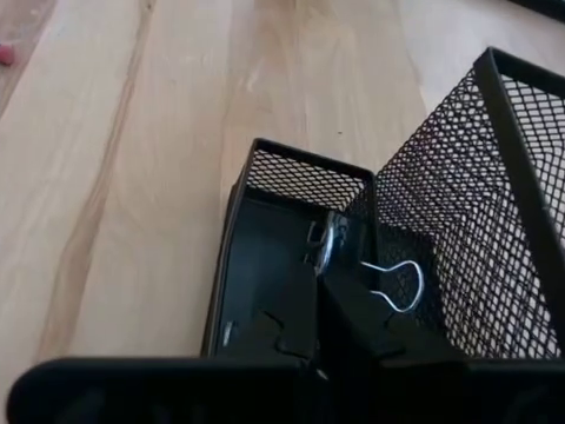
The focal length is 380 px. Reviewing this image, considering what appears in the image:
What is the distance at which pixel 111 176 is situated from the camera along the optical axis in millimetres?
156

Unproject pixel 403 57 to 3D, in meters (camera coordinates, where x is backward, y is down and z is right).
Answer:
(-0.286, -0.115, 0.090)

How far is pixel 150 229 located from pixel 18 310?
0.167 ft

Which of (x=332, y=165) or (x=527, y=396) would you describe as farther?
(x=332, y=165)

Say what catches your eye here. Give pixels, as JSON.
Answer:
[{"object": "binder clip", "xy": [374, 279]}]

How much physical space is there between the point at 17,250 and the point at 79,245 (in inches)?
0.77

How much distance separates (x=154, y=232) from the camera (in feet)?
0.496

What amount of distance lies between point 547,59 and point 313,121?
12.30 inches

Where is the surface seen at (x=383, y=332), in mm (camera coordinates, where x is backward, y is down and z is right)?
(-65, 21, 17)

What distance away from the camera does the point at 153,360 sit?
3.6 cm

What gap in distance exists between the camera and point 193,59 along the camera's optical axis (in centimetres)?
20.7

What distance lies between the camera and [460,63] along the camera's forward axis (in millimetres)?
313

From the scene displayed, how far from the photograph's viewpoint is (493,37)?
362mm

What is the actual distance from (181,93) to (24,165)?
7.9 cm

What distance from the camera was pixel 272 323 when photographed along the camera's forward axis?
0.229ft

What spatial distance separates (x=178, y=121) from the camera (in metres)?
0.182

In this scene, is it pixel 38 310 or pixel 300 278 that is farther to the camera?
pixel 38 310

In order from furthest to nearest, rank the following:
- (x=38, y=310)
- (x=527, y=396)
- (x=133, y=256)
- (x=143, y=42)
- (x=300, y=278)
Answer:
(x=143, y=42)
(x=133, y=256)
(x=38, y=310)
(x=300, y=278)
(x=527, y=396)
